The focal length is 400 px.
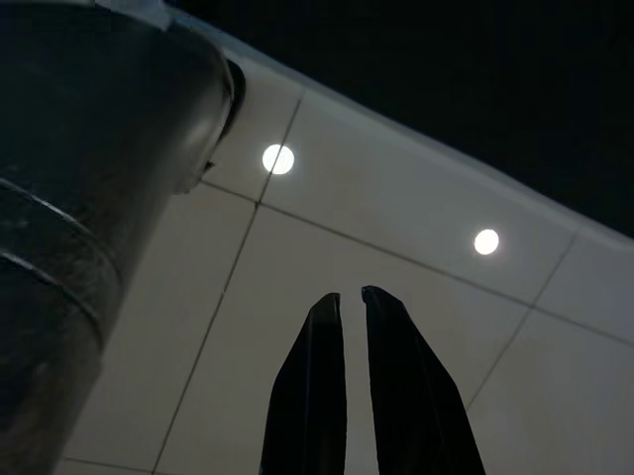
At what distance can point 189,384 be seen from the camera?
2.235 feet

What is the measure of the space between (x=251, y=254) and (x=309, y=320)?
53.8 centimetres

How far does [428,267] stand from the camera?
65.5 centimetres

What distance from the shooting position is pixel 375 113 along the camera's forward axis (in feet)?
1.857

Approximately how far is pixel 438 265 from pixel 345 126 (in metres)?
0.271

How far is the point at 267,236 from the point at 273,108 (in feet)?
0.615

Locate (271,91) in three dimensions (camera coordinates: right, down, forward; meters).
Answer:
(-0.060, -0.188, 0.534)

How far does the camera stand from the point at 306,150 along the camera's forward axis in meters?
0.572

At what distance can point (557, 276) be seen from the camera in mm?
696

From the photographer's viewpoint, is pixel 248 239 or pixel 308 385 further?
pixel 248 239

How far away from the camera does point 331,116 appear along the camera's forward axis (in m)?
0.558

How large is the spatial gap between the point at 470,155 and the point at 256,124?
315 millimetres

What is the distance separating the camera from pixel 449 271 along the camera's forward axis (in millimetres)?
658

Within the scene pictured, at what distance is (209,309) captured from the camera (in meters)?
0.641

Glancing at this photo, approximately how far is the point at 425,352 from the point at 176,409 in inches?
28.46

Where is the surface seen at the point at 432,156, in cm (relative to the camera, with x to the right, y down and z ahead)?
(17.1, -11.3, 59.6)

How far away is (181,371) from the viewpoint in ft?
2.214

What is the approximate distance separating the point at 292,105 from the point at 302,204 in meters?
0.143

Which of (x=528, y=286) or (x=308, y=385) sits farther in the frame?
(x=528, y=286)

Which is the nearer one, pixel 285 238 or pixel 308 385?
pixel 308 385

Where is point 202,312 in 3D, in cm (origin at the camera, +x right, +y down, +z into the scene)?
(-18.3, 12.7, 64.1)
